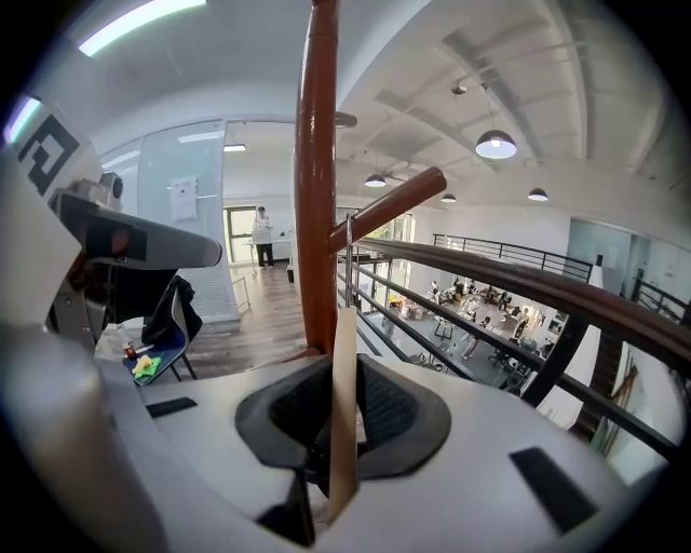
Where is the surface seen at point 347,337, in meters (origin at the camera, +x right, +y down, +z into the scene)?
(0.000, 0.041, 0.104)

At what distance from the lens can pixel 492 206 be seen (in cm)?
402.9

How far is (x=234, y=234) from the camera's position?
405.9 cm

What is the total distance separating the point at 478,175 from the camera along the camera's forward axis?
13.382 ft

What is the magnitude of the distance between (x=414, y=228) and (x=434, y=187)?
7249 millimetres

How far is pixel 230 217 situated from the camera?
388.6 centimetres

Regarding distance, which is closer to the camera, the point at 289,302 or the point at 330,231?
the point at 330,231

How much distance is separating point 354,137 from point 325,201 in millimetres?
4678

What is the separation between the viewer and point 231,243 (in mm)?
4072

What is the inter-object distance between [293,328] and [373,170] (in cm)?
527.1

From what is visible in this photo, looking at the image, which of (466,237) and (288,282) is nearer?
(288,282)

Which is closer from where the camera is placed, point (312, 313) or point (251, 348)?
point (312, 313)

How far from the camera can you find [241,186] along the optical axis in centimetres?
344.1

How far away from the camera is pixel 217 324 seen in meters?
1.693

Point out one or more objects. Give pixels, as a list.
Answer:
- pale wooden hanger (343, 390)

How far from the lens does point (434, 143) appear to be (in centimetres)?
328.4

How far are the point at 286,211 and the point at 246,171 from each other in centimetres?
148.3

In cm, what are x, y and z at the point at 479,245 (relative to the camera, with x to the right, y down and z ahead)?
(473.4, -106.1, 484.8)
